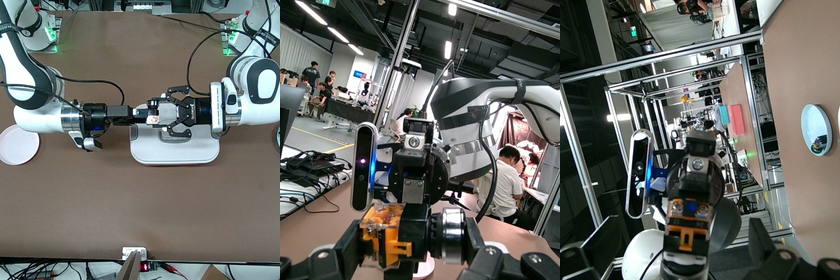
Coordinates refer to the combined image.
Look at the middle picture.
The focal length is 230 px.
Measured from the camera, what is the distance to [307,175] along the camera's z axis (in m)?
1.098

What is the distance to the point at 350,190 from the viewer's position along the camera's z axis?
3.868 feet

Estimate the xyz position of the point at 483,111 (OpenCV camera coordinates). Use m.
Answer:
(0.101, -0.046, 0.356)

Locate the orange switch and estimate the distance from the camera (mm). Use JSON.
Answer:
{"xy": [392, 234], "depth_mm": 134}

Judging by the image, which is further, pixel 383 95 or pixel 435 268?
pixel 383 95

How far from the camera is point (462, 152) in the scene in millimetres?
358

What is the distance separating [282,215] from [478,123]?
0.770m

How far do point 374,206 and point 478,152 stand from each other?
23.7cm

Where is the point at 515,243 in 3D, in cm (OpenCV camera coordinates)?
(48.9, 53.1, 112.7)

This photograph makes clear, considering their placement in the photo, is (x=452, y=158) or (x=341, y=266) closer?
(x=341, y=266)

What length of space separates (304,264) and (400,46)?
1369mm

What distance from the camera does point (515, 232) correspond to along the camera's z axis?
4.196 feet

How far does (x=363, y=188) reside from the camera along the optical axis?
22.8 cm

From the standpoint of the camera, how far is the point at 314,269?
0.329ft

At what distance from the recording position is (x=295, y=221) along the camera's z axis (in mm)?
793

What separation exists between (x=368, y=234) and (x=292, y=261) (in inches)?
25.11

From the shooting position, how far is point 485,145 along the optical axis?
0.350 meters

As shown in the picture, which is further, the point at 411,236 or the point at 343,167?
the point at 343,167
